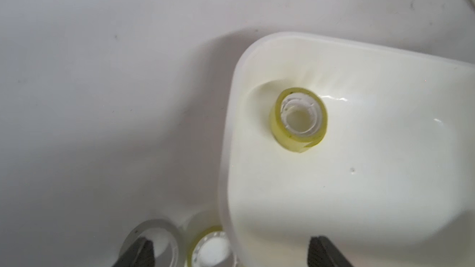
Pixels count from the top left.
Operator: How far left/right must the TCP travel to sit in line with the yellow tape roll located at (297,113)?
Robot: Something like 0.056 metres right.
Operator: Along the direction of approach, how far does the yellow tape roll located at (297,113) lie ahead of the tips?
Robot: Roughly 0.120 metres.
